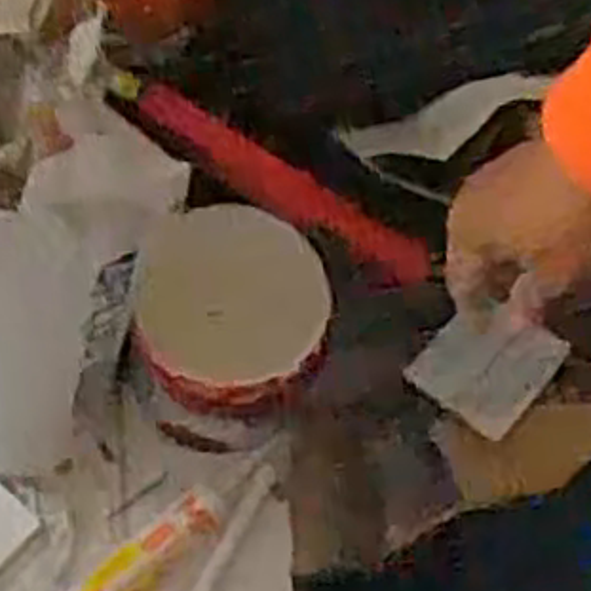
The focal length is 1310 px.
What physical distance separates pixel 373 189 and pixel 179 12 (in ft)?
0.678

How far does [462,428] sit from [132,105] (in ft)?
1.292

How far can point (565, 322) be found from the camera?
1098 millimetres

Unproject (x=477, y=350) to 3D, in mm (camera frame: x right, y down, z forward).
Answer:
(151, 45, 1106)

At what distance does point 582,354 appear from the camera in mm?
1109

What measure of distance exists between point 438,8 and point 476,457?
37.9 cm

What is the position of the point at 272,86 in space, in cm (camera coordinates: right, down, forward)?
(-1.8, -16.4, 102.3)

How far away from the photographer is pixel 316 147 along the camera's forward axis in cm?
101.5

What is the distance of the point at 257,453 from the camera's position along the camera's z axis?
1.181 metres

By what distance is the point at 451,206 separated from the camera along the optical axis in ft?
3.406

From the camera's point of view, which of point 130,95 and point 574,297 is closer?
point 130,95

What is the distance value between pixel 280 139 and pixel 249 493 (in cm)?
33.6

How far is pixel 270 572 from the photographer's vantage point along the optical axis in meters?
1.147

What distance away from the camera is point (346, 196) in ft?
3.376

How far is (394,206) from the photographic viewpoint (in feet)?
3.403

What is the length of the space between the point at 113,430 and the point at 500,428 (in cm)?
33.7

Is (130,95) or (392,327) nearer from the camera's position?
(130,95)

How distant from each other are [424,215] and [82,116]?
35.1 centimetres

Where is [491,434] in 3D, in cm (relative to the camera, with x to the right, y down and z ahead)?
(16.4, 11.6, 112.5)

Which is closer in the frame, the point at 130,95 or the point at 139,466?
the point at 130,95

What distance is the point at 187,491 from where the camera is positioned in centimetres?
117.1
